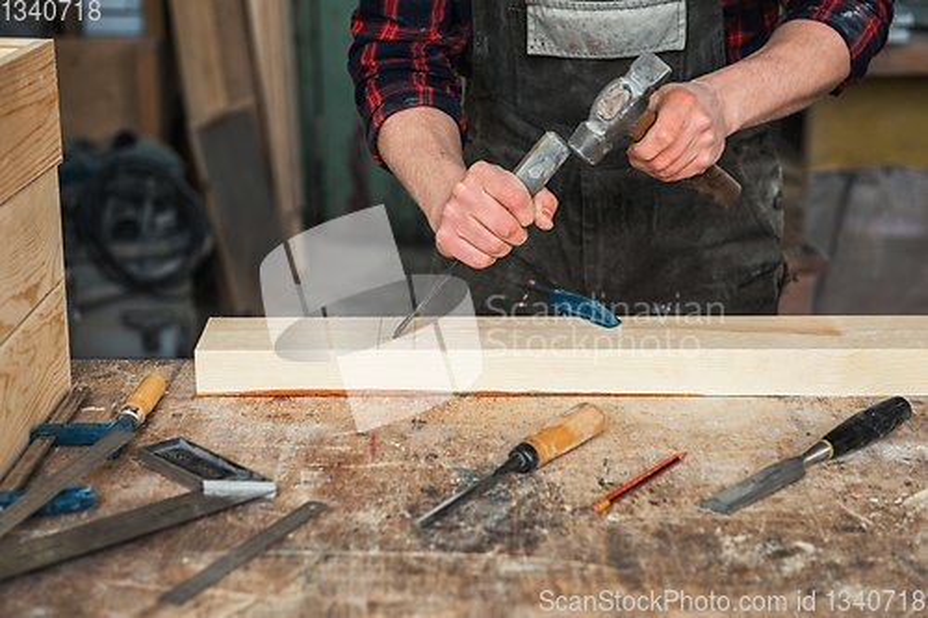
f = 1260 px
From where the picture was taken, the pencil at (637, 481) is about 125 cm away.
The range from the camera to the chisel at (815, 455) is 127 cm.
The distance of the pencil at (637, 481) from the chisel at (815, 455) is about 19 cm.
